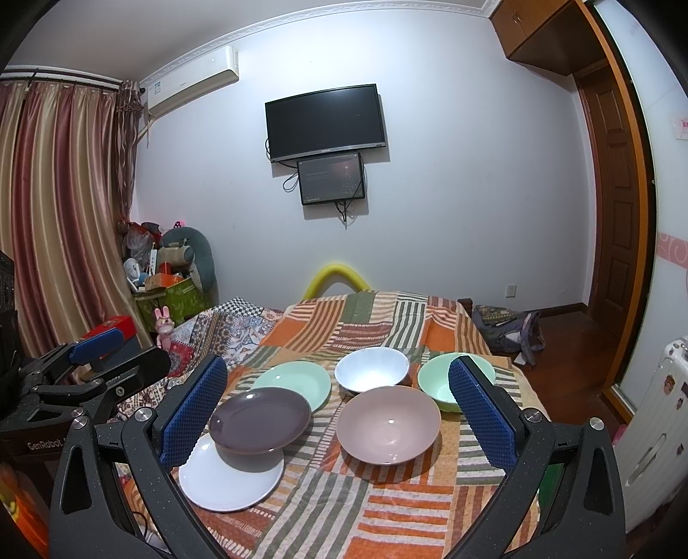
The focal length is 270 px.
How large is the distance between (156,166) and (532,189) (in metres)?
2.467

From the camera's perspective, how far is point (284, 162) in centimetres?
134.3

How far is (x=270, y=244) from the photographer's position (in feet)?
4.946

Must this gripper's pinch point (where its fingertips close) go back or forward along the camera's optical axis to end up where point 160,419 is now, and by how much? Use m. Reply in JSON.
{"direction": "back", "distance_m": 0.066}

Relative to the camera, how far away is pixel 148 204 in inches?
60.06

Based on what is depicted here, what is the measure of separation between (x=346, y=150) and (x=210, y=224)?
939 mm

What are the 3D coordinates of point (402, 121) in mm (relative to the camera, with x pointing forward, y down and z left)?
(1201, -880, -354)

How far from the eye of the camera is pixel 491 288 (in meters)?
1.409

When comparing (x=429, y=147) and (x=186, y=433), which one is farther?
(x=429, y=147)

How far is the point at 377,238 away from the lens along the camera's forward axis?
4.645 ft

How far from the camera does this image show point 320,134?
120.5 centimetres

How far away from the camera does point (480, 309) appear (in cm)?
135.6

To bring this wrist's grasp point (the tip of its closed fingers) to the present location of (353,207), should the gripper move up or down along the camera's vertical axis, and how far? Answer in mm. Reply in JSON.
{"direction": "up", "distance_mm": 459}

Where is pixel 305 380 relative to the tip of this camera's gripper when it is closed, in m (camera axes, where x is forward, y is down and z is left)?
(0.359, 0.143, 0.058)

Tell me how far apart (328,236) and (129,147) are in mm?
1622

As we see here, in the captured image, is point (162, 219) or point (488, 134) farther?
point (162, 219)

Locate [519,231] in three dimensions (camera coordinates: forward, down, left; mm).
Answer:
(1280, -327, -1082)

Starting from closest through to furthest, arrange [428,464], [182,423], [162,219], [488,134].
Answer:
[182,423], [428,464], [488,134], [162,219]

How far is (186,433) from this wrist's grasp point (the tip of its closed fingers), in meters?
0.080

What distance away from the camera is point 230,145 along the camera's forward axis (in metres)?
1.353

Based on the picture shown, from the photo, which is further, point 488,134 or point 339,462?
point 488,134

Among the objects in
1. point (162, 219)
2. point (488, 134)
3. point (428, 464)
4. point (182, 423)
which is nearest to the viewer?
point (182, 423)

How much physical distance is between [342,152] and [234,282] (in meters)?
1.019

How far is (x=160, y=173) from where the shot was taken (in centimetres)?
144.7

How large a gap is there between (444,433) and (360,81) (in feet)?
5.192

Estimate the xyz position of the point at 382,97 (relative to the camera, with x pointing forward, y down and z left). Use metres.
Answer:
(1.172, -1.025, -0.253)

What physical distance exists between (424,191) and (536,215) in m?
0.744
